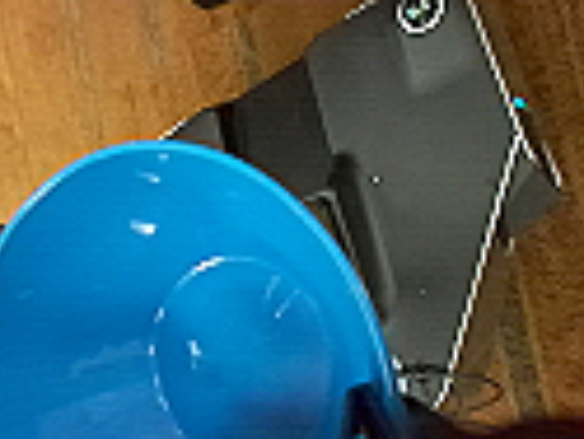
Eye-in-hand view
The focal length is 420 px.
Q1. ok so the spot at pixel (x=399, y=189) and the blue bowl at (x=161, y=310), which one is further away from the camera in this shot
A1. the spot at pixel (x=399, y=189)

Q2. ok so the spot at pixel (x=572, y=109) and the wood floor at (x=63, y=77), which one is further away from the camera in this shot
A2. the wood floor at (x=63, y=77)

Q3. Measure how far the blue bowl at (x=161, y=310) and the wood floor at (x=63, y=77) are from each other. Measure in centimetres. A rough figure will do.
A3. 146 cm

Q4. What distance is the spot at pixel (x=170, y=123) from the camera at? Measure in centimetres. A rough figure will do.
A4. 115 cm

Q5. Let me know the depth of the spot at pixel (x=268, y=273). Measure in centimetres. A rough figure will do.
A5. 18 cm

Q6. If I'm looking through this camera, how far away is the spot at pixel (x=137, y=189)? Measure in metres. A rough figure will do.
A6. 0.16 m

